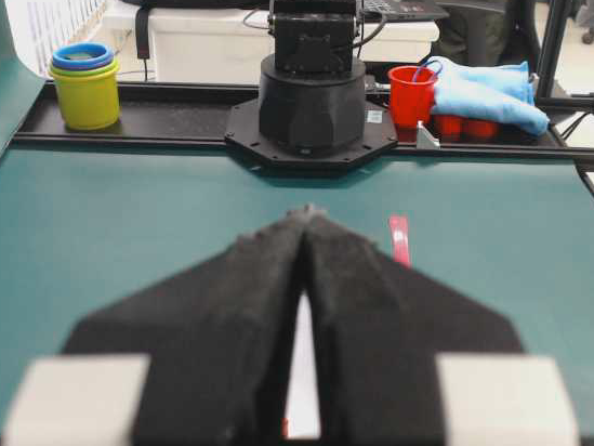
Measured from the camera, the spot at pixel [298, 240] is 10.4 centimeters away.
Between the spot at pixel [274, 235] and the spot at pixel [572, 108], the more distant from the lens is the spot at pixel [572, 108].
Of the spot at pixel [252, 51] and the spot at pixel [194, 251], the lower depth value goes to the spot at pixel [194, 251].
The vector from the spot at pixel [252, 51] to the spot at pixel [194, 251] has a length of 79.3 centimeters.
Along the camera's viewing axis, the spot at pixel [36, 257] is 61.9 centimeters out.
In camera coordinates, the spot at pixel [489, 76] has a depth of 91.0 centimeters.
